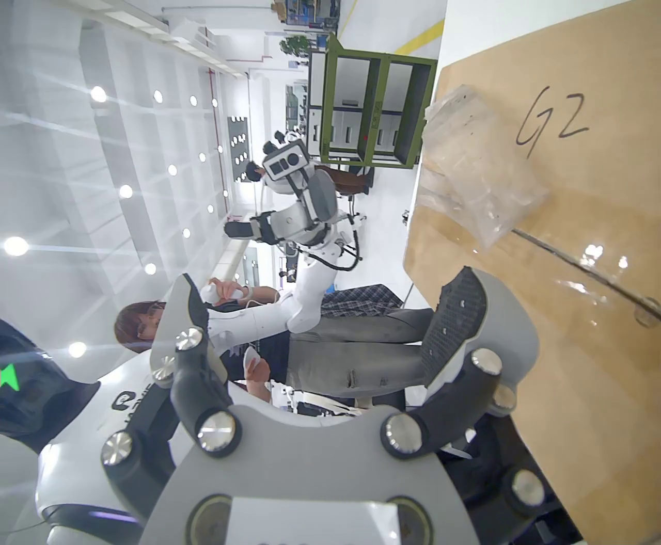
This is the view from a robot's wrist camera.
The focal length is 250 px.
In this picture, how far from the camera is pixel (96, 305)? About 12.5 feet.
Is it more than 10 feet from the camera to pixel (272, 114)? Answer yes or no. Yes.
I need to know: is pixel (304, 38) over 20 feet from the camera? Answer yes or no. No.
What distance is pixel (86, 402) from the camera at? About 1.2 feet.
